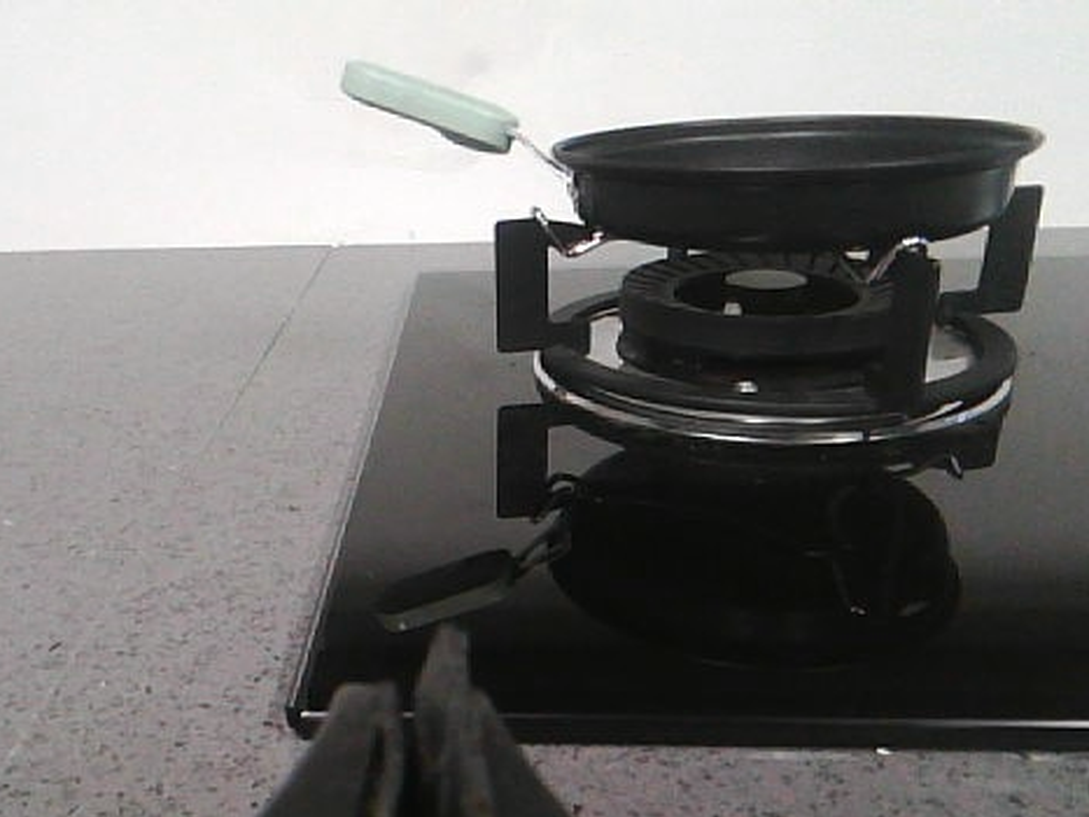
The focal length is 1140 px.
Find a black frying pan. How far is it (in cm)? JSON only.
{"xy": [761, 199], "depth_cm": 35.2}
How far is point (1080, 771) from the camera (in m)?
0.232
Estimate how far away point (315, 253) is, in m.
0.700
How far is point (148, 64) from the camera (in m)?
0.675
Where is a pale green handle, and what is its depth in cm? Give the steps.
Location: (472, 122)
Endpoints: (342, 74), (511, 137)
Size in the image = sqrt((511 - 342)**2 + (137 - 74)**2) = 180 px
Physical size ~ 6.3 cm
Distance = focal length * physical size / size in the image = 1140 * 6.3 / 180 = 39.9 cm
